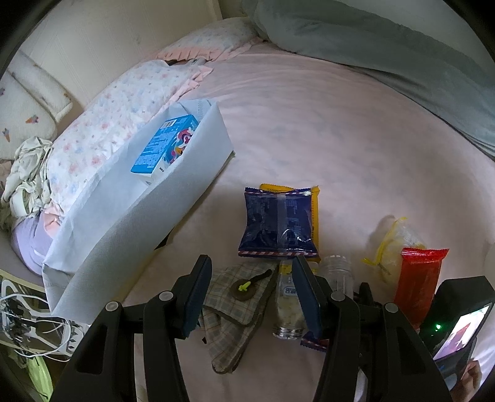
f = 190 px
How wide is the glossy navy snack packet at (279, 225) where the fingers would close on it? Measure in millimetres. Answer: 70 mm
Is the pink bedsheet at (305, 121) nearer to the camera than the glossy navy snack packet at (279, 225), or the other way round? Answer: the glossy navy snack packet
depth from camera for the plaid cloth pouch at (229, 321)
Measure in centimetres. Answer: 15.6 cm
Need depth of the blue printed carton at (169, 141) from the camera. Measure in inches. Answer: 8.4 in
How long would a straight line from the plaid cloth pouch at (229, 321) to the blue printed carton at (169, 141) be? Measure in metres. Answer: 0.215 m
